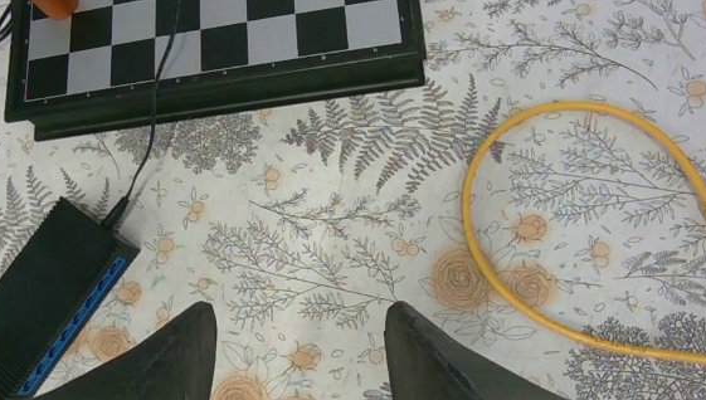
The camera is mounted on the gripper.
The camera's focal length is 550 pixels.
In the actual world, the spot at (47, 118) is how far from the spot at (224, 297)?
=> ~19.7 cm
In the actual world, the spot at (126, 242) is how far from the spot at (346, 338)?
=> ~17.5 cm
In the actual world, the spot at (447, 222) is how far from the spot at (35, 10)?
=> ~36.2 cm
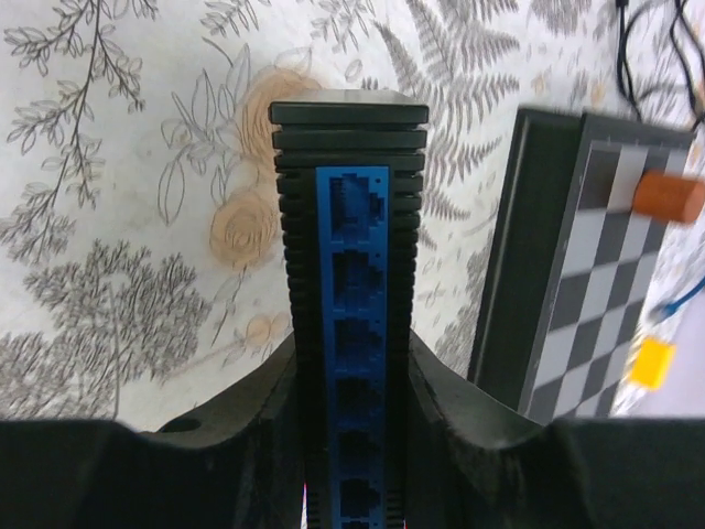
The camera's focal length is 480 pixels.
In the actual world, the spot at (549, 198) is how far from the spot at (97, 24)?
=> ~21.3 cm
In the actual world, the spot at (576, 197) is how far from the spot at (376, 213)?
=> ~19.1 cm
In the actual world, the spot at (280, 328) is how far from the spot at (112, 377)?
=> ~6.5 cm
